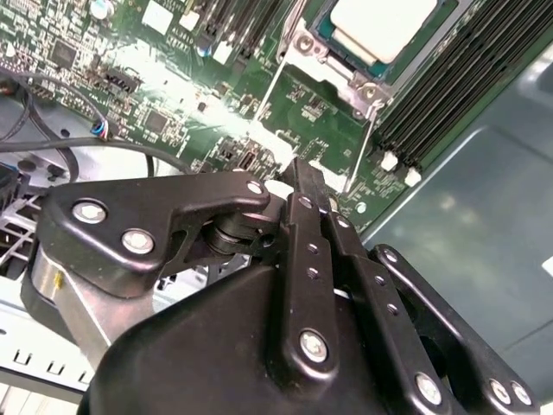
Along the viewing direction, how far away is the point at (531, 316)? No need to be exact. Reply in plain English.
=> Roughly 133 mm.
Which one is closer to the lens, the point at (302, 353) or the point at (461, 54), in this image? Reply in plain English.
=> The point at (302, 353), it seems.
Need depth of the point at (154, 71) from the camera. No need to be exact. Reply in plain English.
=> 193 mm.
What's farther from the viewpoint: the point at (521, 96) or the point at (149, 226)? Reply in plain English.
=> Looks like the point at (521, 96).
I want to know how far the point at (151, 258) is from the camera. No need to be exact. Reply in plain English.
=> Its depth is about 68 mm.
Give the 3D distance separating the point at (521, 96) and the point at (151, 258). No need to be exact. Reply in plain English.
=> That's roughly 217 mm.
